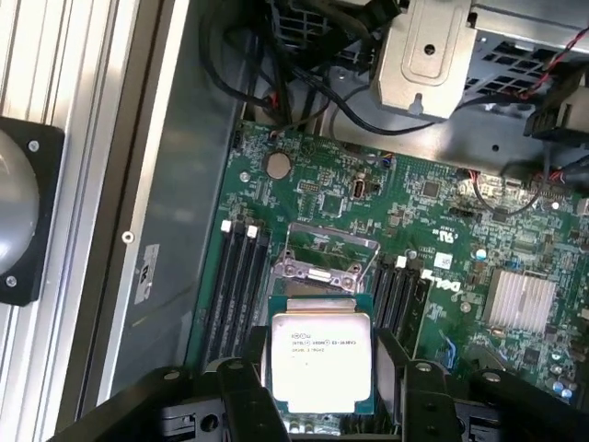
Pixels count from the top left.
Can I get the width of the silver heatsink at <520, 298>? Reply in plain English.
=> roughly 4.7 cm
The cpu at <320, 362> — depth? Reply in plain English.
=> It's roughly 13.9 cm from the lens.
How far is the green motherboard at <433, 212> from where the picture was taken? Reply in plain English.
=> 28.8 cm, roughly.
